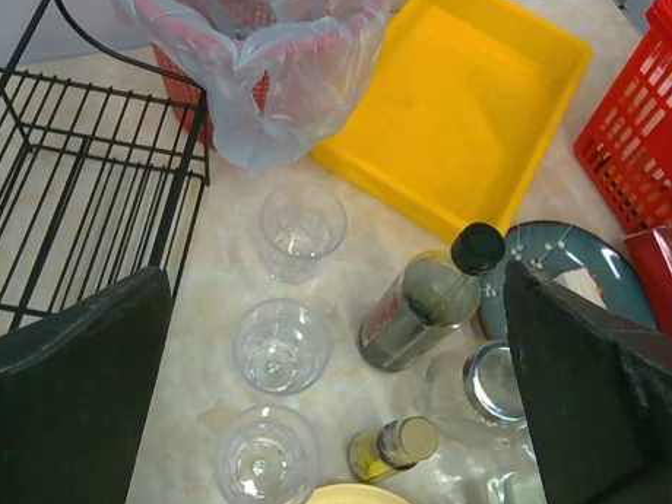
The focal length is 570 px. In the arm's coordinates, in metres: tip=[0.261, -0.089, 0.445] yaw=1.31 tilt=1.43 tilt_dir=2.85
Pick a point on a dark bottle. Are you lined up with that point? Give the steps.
Dark bottle: pixel (434, 292)
Where the gripper would land if lowered straight down: (256, 476)
Error right in the picture ≈ 0.114 m
Error up in the picture ≈ 0.105 m
Picture right, in the arm's axes = (cos(yaw), sin(yaw)) = (cos(1.31), sin(1.31)) = (0.258, 0.966)
Picture up, in the arm's axes = (-sin(yaw), cos(yaw)) = (-0.966, 0.258)
Move = error right · picture right + error up · picture up = 0.114 · (0.258, 0.966) + 0.105 · (-0.966, 0.258) = (-0.072, 0.137) m
Target = tip + move = (0.261, -0.089) + (-0.072, 0.137) = (0.189, 0.048) m
Distance to move = √((-0.072)² + 0.137²) = 0.155 m
Lined up (within 0.02 m)? 0.155 ≥ 0.02, so no
